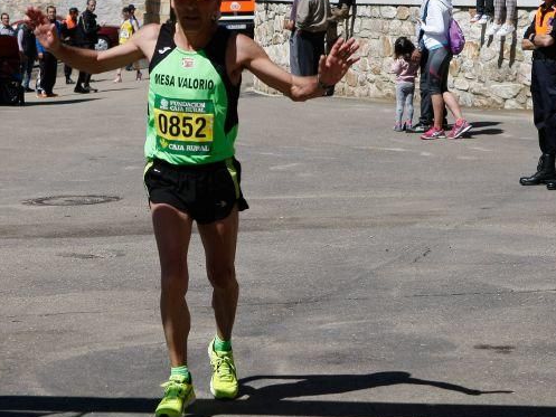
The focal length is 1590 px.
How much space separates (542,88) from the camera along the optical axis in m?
13.9

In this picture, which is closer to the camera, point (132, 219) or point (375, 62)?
point (132, 219)

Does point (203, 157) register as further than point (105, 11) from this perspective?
No

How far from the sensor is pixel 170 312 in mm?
6444

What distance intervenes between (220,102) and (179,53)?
272 mm

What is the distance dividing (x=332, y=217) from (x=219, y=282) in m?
5.80

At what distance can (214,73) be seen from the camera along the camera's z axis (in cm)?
648

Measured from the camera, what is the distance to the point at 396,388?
22.2 feet

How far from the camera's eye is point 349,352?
7.51 m

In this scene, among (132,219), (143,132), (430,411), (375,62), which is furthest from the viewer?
(375,62)

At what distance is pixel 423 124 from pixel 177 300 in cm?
1316

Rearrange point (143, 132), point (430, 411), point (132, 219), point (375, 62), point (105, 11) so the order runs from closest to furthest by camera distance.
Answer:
point (430, 411) < point (132, 219) < point (143, 132) < point (375, 62) < point (105, 11)

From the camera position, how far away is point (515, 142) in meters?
18.2

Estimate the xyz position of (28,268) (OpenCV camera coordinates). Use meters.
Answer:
(-1.59, 0.39, 10.08)

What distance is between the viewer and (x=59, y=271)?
9993 mm

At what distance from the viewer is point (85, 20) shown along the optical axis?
3274 centimetres

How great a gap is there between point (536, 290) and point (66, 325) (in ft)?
9.12

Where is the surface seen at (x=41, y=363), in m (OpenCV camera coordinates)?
(-1.08, 0.71, 7.24)

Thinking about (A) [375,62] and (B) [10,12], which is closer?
(A) [375,62]

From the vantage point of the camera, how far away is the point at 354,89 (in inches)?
979

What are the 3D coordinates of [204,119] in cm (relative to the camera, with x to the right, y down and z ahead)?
(-30, -36, 644)

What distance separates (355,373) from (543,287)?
256 cm

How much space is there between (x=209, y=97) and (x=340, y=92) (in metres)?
18.9
